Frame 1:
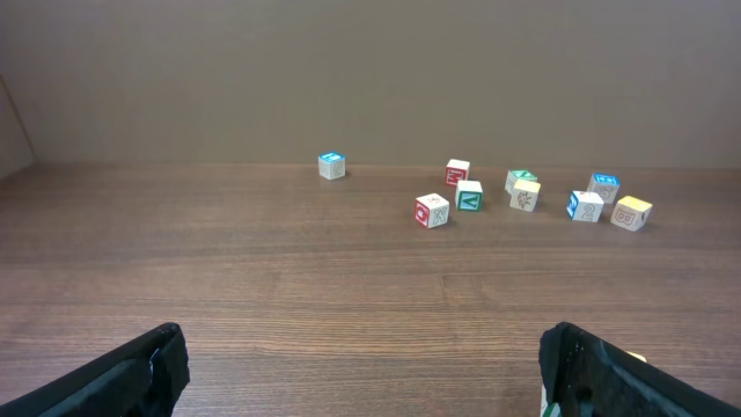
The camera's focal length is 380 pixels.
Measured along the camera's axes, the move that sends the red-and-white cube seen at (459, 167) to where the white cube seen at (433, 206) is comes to 5.3 centimeters left, 5.8 centimeters down and 9.8 centimeters back.
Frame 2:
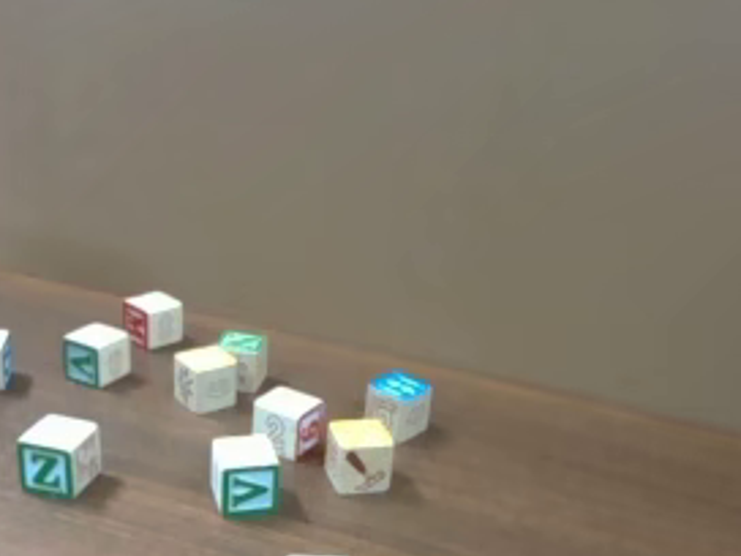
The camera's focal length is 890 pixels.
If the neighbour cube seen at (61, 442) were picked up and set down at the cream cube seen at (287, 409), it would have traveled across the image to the right.
